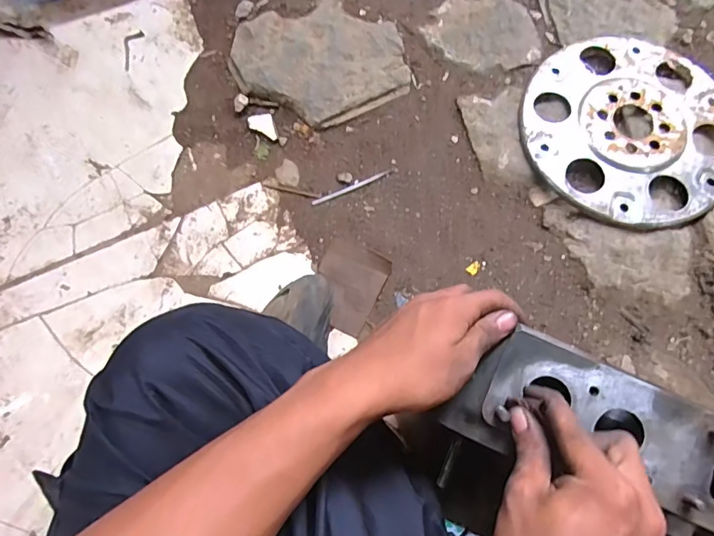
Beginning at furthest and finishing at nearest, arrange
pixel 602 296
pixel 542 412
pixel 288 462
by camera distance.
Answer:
1. pixel 602 296
2. pixel 542 412
3. pixel 288 462

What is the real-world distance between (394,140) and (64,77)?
16.95 inches

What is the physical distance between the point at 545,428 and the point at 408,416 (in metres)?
0.21

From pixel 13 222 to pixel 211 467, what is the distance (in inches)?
18.57

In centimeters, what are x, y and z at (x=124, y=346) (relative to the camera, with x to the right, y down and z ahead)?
(-15.8, 5.3, 33.6)

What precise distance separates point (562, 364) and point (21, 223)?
601 mm

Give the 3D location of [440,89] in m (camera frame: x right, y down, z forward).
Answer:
(0.109, -0.232, 0.619)

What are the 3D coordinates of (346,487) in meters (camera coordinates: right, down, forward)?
(-0.007, 0.161, 0.352)

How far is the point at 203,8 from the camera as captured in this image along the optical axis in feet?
2.15

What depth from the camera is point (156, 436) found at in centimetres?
30.4

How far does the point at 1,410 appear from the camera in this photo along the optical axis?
20.45 inches

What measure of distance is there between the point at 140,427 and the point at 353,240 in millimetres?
324

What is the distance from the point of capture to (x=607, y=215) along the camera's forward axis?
0.55m

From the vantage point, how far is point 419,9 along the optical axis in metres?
0.64

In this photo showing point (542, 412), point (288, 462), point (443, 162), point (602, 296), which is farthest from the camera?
point (443, 162)

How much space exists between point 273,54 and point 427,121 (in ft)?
0.70

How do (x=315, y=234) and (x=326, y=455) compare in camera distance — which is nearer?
(x=326, y=455)

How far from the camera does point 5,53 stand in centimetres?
64.4

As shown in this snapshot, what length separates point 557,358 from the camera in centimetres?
35.0

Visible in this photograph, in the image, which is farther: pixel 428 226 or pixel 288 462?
pixel 428 226

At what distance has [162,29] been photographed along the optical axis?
645 mm

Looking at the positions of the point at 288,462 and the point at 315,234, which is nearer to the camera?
the point at 288,462

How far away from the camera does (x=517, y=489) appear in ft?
0.94
